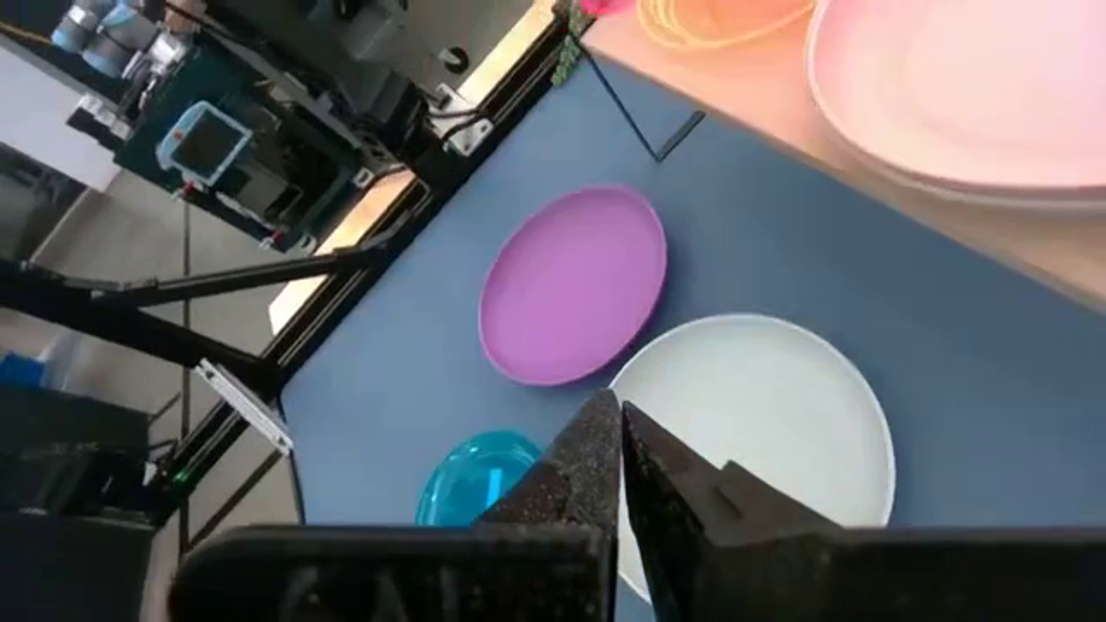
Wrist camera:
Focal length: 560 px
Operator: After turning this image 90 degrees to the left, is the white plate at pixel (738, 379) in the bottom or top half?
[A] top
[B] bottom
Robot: [A]
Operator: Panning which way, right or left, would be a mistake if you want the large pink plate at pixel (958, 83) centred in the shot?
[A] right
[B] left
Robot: [B]
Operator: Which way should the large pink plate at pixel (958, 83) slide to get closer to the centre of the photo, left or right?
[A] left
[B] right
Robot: [A]
